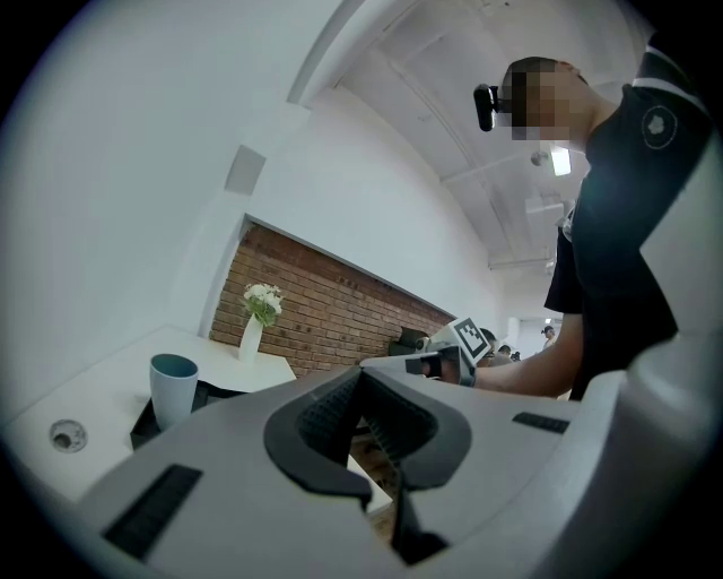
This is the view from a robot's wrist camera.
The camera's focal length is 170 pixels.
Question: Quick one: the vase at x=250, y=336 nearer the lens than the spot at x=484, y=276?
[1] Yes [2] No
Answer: [1] Yes

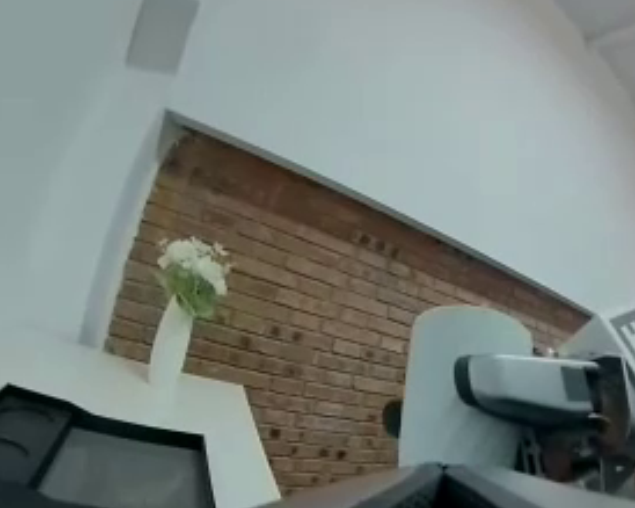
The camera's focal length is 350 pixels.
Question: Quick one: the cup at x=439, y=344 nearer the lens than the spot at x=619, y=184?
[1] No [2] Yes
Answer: [2] Yes

